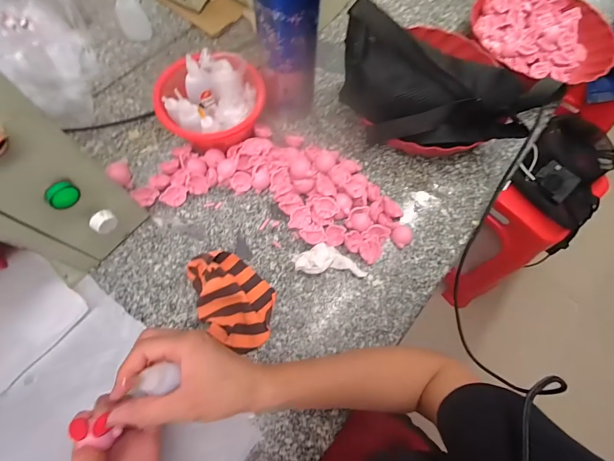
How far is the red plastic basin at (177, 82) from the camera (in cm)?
46.3
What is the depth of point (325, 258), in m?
0.42
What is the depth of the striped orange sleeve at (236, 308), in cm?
40.8
